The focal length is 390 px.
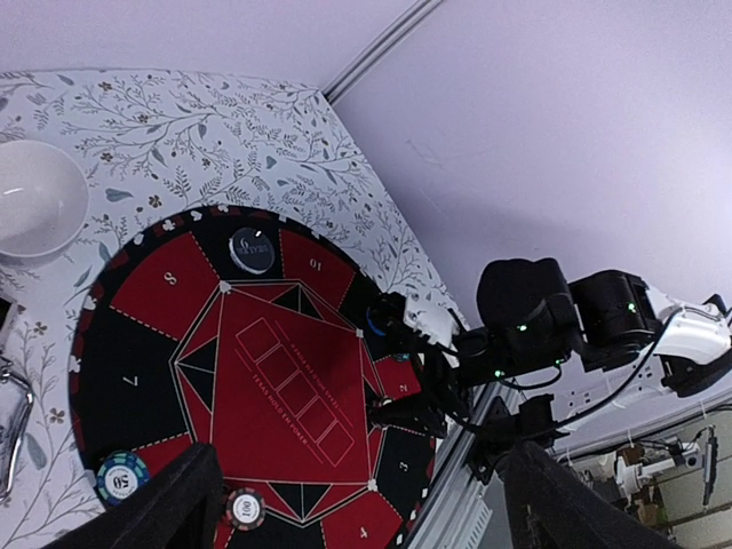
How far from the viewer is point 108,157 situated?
0.367m

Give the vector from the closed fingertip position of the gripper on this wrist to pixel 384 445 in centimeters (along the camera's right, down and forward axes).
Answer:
(2.8, 17.4, 37.3)

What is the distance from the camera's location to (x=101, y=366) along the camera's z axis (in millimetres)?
278

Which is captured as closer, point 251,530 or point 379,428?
point 251,530

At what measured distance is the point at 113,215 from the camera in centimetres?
34.7

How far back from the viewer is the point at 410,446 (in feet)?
1.622

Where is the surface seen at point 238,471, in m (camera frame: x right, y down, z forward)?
(-0.117, 0.191, 0.322)

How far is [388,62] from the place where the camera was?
0.766 meters

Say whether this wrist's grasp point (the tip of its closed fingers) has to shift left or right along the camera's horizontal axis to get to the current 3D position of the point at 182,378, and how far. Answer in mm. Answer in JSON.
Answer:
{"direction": "left", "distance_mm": 169}

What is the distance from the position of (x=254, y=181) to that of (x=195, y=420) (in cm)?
33.3

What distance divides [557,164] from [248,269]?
0.580 m

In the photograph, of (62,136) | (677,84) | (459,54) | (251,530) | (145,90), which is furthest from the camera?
(459,54)

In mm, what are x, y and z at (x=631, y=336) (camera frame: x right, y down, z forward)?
(225, 56, 270)

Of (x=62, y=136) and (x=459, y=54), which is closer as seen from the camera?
(x=62, y=136)

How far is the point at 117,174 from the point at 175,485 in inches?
16.14

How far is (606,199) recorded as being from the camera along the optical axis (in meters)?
0.626

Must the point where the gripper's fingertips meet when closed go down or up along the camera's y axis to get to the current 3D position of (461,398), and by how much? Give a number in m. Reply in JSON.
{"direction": "down", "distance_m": 0.069}

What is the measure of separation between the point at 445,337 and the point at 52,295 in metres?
0.365

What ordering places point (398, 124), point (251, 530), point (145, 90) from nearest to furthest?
point (251, 530) → point (145, 90) → point (398, 124)

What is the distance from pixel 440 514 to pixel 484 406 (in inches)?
10.13

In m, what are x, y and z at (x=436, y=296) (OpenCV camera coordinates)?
(0.140, 0.052, 0.733)

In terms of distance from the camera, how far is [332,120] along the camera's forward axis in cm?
77.0

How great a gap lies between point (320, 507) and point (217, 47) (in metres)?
0.648

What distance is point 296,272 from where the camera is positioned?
0.501 metres

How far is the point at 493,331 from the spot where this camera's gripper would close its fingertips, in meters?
0.211

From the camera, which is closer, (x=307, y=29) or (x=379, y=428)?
(x=379, y=428)

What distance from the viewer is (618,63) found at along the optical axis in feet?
1.763
